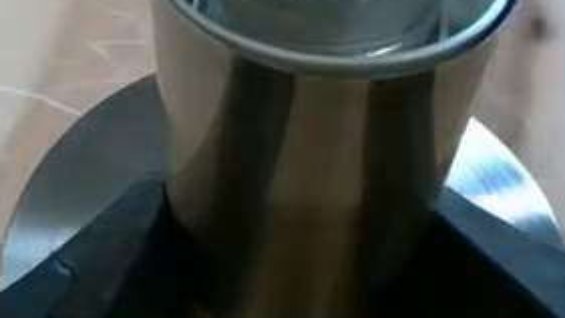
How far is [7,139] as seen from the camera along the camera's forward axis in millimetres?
173

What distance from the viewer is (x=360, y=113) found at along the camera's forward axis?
0.065 metres

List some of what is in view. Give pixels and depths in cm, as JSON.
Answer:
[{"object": "socket", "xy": [320, 182], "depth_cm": 7.3}]

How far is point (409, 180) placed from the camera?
76 mm

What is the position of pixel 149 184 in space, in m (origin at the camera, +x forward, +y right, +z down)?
(0.101, -0.021, 0.004)

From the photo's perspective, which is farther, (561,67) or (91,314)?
(561,67)

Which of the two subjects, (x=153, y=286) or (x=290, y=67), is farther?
(x=153, y=286)

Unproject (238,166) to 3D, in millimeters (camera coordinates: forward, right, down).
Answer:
(74, -5, 1)

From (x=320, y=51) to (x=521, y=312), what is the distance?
1.38 inches

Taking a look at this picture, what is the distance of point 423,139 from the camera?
0.071 meters

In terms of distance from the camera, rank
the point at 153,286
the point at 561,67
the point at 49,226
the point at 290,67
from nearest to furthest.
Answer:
the point at 290,67 → the point at 153,286 → the point at 49,226 → the point at 561,67

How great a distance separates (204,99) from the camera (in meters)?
0.069

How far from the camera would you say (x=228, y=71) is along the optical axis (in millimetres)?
64

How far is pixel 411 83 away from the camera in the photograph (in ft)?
0.209

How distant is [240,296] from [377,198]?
0.029 m

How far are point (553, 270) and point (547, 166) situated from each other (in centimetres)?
9.2

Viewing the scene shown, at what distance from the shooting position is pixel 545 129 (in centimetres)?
16.6

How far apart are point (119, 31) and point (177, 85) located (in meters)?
0.124
